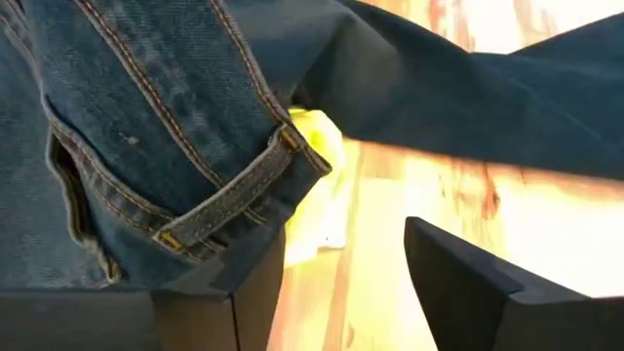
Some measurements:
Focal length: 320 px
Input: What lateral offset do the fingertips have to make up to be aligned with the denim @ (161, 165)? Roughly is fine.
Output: Maybe 3 in left.
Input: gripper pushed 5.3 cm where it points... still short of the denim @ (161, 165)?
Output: nope
